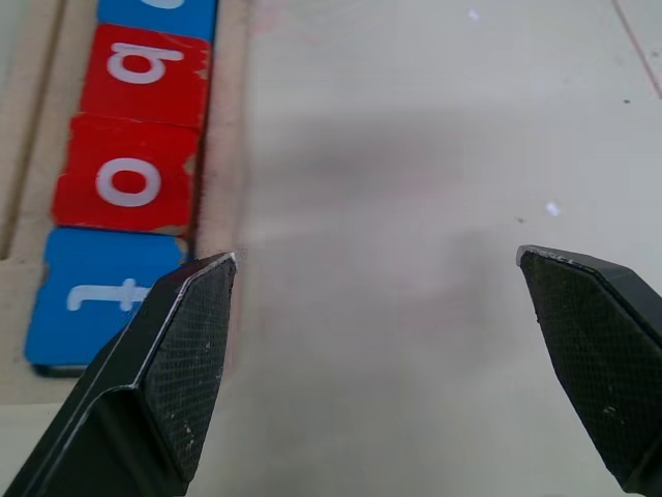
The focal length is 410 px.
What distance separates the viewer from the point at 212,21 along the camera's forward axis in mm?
131

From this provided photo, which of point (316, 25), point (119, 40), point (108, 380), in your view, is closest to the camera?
point (108, 380)

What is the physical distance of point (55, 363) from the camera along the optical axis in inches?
3.55

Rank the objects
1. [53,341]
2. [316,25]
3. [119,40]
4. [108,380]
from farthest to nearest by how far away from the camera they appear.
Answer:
[316,25]
[119,40]
[53,341]
[108,380]

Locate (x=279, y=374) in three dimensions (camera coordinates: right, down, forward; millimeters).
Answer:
(-12, 34, 108)

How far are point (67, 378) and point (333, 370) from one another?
6.4cm

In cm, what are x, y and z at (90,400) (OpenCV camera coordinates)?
(-3.2, 2.1, 5.5)

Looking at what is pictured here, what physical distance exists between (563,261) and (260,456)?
0.269ft

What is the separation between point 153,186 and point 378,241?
6.7cm

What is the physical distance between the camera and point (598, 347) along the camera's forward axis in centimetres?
7.2

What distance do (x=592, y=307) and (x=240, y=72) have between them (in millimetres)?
116

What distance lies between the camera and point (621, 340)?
66 millimetres

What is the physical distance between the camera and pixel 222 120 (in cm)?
12.3

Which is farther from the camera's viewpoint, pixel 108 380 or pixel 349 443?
pixel 349 443

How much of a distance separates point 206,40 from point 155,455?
0.383 ft

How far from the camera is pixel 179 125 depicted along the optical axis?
11.4cm

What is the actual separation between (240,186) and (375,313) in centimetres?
5.5

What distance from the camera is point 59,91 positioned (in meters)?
0.111

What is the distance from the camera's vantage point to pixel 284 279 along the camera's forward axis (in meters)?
0.117

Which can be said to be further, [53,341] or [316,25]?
[316,25]

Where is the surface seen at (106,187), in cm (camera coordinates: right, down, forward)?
(-5.7, -1.5, 10.4)

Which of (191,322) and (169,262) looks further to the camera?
(169,262)

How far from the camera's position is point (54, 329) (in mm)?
93
